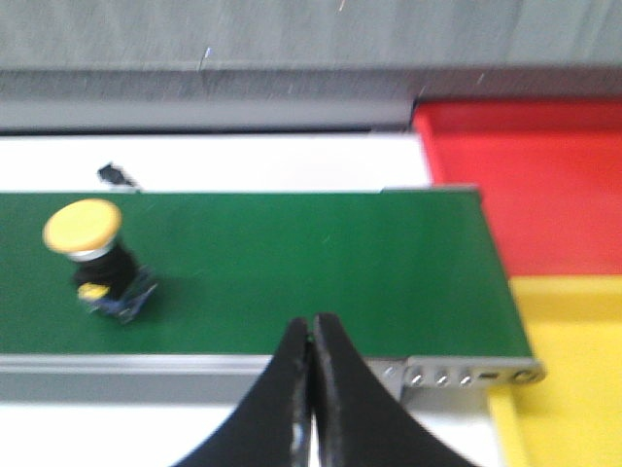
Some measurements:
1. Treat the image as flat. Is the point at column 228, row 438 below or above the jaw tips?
Below.
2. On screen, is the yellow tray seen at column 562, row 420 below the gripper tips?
Yes.
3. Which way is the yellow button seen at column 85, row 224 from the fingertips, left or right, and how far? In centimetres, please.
12.9 centimetres left.
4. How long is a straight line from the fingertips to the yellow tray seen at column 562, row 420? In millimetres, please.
274 millimetres.
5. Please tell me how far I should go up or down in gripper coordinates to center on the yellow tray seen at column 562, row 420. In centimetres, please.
16.1 centimetres down.
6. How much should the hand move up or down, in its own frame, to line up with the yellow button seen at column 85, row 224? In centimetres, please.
2.4 centimetres down.
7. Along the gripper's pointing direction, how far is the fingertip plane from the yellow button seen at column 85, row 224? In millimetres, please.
152 millimetres.
